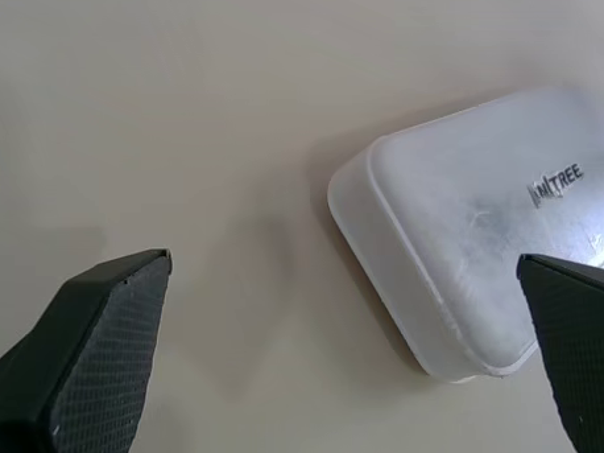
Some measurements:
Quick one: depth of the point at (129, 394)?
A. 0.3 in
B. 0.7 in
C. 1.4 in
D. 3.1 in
D
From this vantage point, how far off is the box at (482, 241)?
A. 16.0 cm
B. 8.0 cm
A
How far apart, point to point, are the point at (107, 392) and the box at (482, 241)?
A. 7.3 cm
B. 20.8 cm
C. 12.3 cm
C
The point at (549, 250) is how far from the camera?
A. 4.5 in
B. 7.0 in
B
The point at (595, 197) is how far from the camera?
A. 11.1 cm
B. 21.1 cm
B
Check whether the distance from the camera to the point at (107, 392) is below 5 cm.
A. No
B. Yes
A
